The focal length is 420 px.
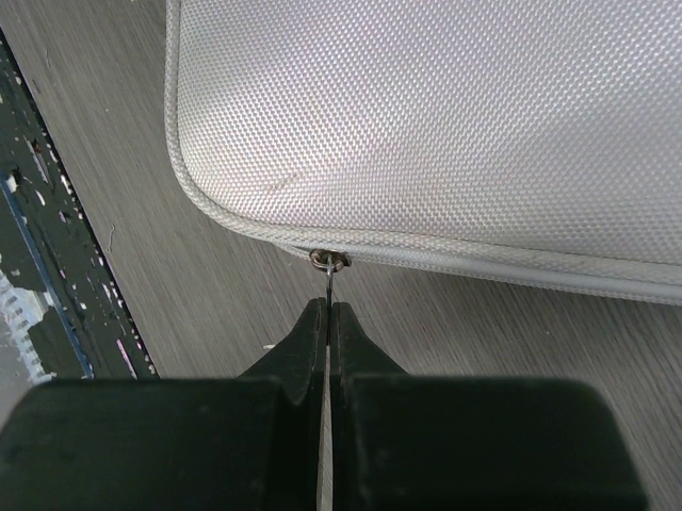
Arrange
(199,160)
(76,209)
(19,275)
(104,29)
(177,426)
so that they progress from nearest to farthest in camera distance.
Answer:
(177,426), (199,160), (104,29), (76,209), (19,275)

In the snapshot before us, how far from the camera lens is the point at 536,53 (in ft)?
0.344

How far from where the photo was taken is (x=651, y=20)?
0.324ft

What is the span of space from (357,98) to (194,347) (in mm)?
218

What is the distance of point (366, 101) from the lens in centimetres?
11.6

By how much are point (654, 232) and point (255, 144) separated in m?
0.108

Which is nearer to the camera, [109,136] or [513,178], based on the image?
[513,178]

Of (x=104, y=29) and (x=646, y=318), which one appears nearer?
(x=646, y=318)

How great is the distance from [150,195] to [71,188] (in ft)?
0.246

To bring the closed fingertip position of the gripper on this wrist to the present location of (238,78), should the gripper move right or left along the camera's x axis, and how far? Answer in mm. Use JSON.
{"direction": "left", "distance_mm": 27}

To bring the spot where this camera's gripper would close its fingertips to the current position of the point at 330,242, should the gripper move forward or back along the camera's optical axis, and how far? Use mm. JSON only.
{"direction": "back", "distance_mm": 28}

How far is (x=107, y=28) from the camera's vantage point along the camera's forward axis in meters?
0.272

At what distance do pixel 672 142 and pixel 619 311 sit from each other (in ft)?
0.376

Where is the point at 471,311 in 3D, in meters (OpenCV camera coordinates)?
(0.069, 0.026, 0.211)

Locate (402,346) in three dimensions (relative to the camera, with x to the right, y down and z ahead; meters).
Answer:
(0.036, 0.047, 0.227)

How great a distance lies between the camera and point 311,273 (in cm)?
24.1

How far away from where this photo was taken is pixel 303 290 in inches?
9.62

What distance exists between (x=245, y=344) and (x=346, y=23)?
0.199m

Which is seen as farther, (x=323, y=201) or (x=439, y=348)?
(x=439, y=348)

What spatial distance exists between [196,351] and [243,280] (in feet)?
0.212

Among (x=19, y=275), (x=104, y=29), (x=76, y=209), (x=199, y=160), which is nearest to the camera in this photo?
(x=199, y=160)

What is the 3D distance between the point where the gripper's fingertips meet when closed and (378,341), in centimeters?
9.0

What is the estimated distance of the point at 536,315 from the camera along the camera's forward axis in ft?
0.657

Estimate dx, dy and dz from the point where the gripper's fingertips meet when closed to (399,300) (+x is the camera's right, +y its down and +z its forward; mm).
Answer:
(36, 4, 75)

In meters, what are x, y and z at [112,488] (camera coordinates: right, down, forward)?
(-0.016, 0.016, 0.030)

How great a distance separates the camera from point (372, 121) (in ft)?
0.379

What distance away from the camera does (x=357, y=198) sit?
0.387 ft
